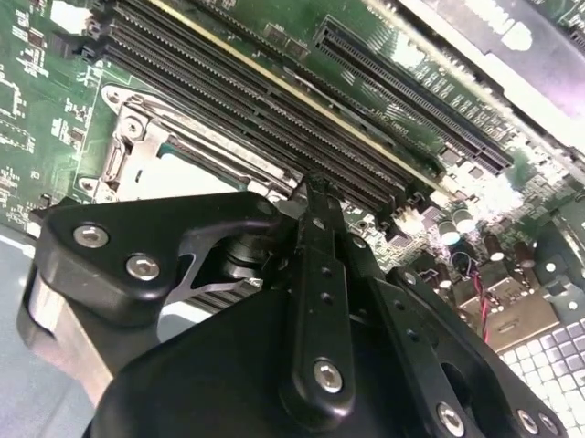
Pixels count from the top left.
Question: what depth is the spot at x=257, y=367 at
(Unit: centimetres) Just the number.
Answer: 6.6

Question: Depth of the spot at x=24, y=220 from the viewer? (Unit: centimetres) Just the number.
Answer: 20.5

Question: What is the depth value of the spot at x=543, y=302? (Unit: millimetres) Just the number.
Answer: 167

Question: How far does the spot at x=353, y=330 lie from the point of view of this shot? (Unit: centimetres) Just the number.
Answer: 8.7

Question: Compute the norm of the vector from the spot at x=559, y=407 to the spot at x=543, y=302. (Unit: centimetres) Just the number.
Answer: 4.4

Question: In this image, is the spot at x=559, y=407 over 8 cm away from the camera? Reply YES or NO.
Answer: YES

